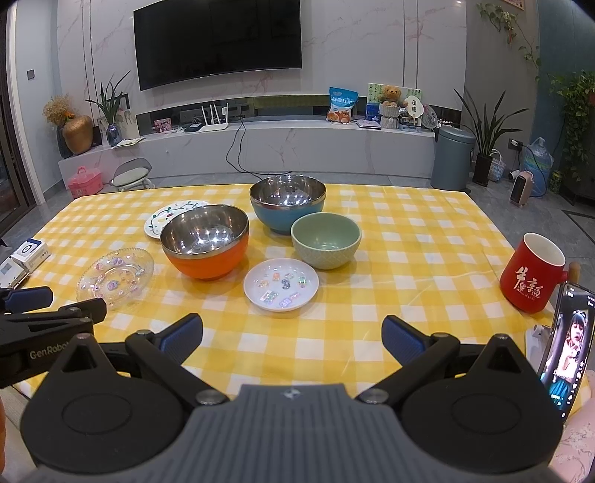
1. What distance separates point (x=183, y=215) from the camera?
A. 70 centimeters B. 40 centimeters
B
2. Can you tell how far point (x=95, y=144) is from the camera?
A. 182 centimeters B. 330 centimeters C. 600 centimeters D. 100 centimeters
A
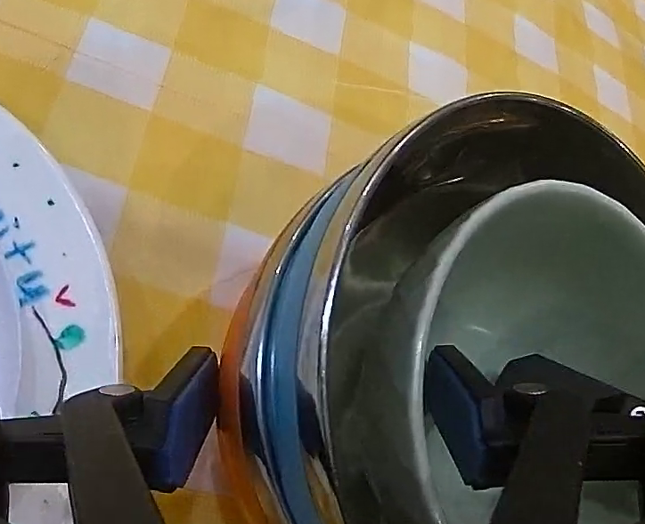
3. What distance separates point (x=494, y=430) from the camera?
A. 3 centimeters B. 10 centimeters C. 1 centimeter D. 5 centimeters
B
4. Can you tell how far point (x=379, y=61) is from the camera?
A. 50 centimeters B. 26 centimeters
B
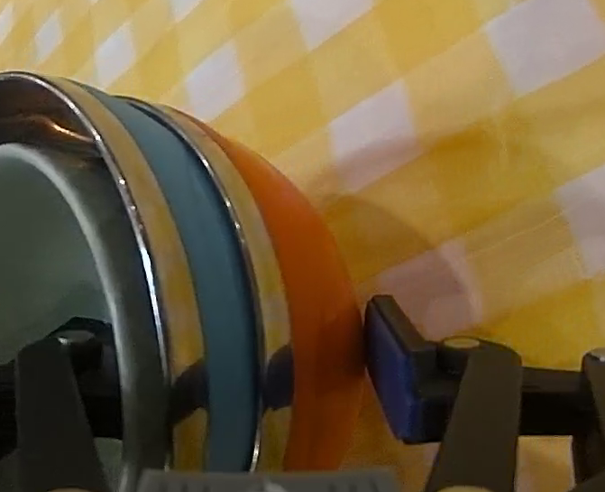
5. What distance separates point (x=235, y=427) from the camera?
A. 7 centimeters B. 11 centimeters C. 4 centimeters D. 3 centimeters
B
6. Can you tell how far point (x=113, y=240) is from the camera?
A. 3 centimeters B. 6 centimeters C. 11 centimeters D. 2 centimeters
C
